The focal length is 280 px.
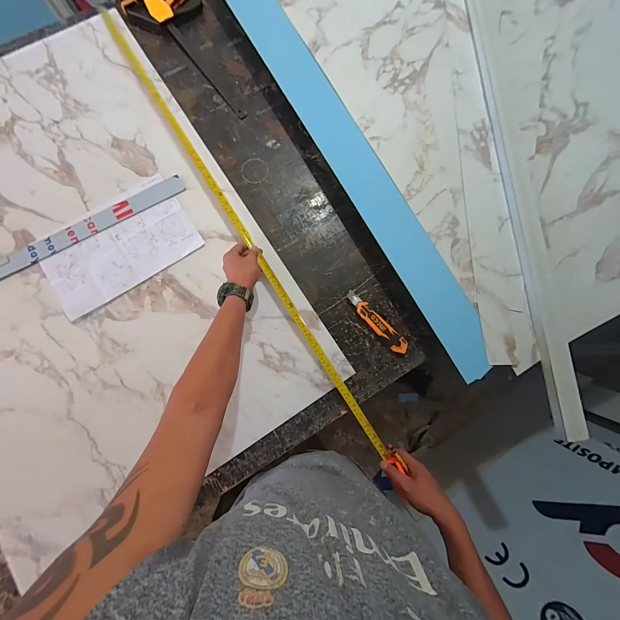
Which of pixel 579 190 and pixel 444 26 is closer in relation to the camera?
pixel 579 190

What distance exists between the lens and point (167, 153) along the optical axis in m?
0.681

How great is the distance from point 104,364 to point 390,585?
0.641 metres

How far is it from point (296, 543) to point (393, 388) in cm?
125.0

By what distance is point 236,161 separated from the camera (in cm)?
69.9

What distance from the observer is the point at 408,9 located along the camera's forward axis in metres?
0.800

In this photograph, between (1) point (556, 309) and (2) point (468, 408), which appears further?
(2) point (468, 408)

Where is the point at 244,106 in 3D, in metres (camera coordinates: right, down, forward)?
(-0.169, -0.525, 0.730)

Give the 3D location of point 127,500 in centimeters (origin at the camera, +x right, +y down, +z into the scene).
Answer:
(-17.0, 17.7, 26.4)

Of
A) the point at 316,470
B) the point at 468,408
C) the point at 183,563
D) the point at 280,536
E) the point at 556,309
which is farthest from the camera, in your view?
the point at 468,408

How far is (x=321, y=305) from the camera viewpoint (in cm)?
65.4

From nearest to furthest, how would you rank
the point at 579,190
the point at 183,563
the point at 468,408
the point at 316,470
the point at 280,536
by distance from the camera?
the point at 183,563
the point at 280,536
the point at 316,470
the point at 579,190
the point at 468,408

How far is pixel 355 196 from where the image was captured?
701 millimetres

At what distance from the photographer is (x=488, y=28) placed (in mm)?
799

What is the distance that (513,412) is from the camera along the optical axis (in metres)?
1.241

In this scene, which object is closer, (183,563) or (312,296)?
(183,563)

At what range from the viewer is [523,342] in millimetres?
645

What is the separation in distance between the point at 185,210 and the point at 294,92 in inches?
15.97

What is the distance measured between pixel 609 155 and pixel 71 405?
1414mm

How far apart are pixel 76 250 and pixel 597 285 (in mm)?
1220

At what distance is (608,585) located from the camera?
768 mm

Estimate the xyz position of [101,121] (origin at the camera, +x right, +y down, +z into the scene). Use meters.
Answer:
(-0.514, -0.462, 0.696)

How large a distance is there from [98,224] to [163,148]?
236 mm
